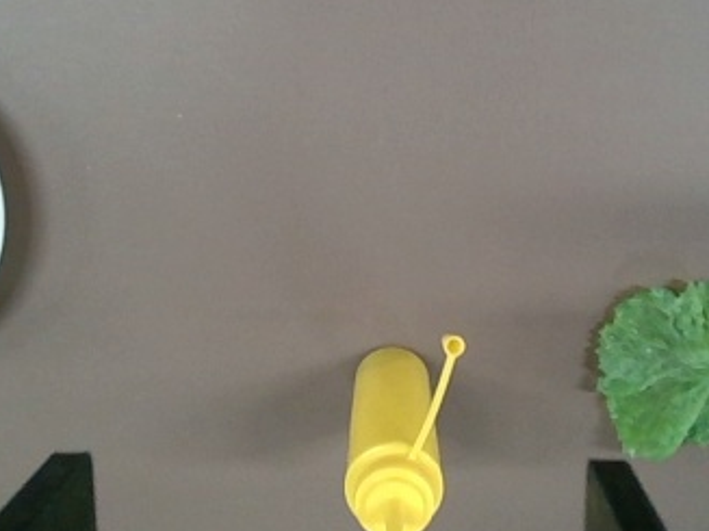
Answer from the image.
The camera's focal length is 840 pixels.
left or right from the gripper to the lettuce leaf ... Right.
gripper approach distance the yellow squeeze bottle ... 22 centimetres.
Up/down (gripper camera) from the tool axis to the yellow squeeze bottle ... Down.
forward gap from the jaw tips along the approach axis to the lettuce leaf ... 35 centimetres.
